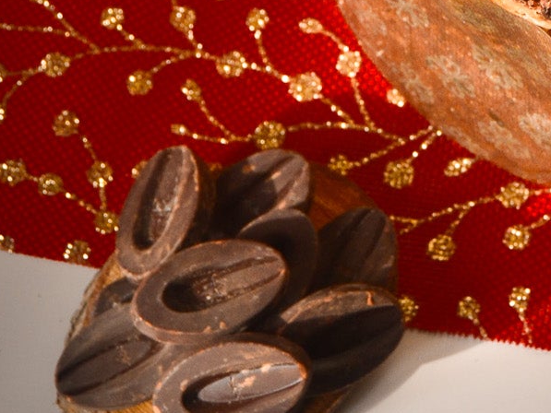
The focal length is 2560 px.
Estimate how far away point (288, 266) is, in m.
0.62
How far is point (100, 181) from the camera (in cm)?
67.1
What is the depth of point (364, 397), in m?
0.65
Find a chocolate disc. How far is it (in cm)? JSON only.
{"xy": [209, 289], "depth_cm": 61.7}
